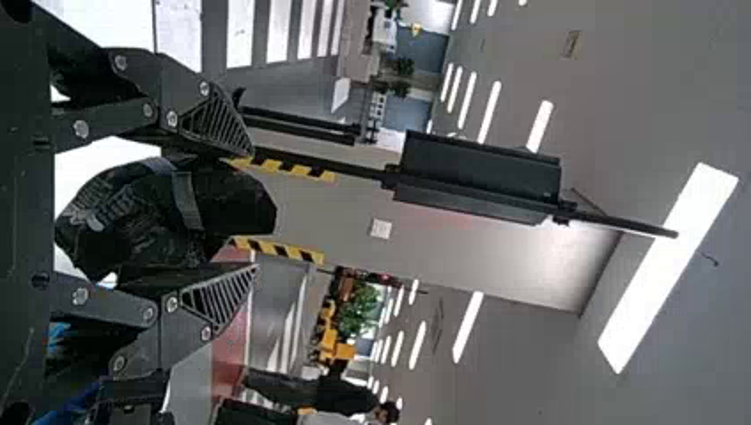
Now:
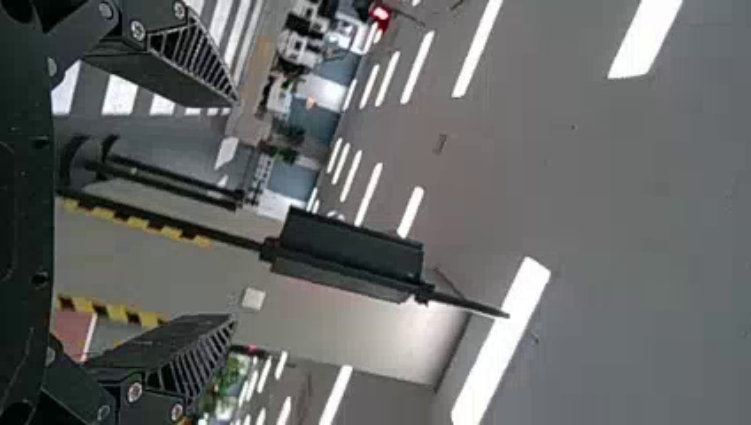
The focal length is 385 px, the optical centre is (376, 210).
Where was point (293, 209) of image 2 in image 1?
[410, 133]
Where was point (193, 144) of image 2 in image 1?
[310, 88]
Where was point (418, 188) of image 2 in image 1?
[545, 102]
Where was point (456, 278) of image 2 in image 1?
[595, 197]
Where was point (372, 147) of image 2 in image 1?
[488, 65]
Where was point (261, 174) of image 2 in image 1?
[375, 112]
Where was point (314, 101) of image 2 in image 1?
[420, 27]
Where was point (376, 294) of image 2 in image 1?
[507, 217]
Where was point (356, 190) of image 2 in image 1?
[474, 114]
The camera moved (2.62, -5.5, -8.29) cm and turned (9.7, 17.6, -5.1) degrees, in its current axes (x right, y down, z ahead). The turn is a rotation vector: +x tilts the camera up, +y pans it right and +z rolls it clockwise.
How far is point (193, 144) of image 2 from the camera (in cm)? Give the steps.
Same point in image 1: (310, 88)
Lens distortion: small
Without the rotation = (310, 88) rotated by (-9.7, -17.6, 5.1) degrees = (192, 137)
Parallax in y = 137 - 144 = -7 px, too small to triangulate
Depth ≈ 437.1 cm
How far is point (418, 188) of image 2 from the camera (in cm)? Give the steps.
Same point in image 1: (545, 102)
Lens distortion: small
Without the rotation = (545, 102) rotated by (-9.7, -17.6, 5.1) degrees = (419, 185)
Parallax in y = 185 - 188 = -3 px, too small to triangulate
Depth ≈ 447.8 cm
